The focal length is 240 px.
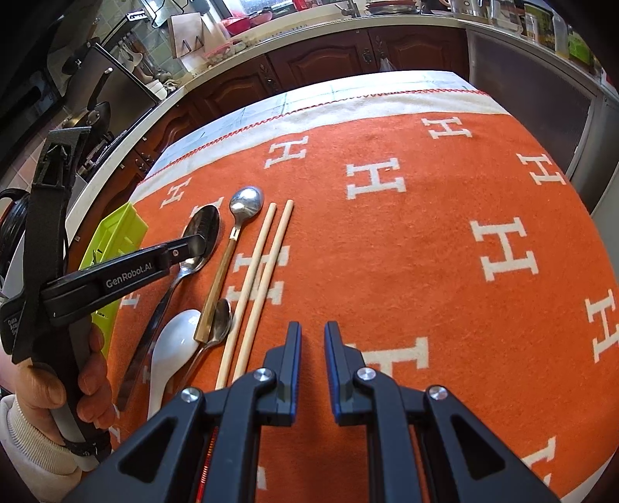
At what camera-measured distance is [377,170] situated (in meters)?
0.180

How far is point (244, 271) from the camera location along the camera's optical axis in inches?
6.76

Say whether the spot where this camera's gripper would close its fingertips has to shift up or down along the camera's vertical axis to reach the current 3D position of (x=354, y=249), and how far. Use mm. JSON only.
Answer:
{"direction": "up", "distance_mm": 48}

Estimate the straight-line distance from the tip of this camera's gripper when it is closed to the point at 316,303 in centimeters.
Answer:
1.9

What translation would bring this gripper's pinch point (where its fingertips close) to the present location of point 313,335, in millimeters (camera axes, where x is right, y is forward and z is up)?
(1, 4, -3)

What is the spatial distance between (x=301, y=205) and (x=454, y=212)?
117 mm

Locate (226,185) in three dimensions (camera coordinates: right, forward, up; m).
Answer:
(-0.093, 0.240, 0.090)

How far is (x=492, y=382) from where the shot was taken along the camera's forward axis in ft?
0.280

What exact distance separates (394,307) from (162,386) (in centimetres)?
16.9

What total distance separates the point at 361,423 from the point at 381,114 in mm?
285

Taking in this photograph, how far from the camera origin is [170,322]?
0.160 metres

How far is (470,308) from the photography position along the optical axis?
0.357 feet

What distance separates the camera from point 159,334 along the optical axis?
172 millimetres

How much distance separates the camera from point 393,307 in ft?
0.412

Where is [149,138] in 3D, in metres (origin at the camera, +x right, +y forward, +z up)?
(-0.499, 0.527, 0.398)

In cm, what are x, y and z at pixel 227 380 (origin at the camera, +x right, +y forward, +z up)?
(-5.3, 13.1, -7.2)

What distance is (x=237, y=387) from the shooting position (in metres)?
0.071

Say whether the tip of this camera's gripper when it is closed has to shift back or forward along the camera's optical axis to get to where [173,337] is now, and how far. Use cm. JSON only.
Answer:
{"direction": "forward", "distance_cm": 1.9}

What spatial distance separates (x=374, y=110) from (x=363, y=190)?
0.483ft

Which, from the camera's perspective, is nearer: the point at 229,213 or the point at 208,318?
the point at 208,318

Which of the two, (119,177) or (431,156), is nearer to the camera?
(431,156)

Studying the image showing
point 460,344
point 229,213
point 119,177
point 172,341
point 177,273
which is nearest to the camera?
point 460,344

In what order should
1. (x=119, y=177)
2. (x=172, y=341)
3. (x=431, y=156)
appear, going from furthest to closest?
1. (x=119, y=177)
2. (x=431, y=156)
3. (x=172, y=341)

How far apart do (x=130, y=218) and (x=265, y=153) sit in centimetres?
19.5

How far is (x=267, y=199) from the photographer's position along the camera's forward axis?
0.203m

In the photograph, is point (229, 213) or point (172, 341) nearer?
point (172, 341)

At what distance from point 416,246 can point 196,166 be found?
1.054 ft
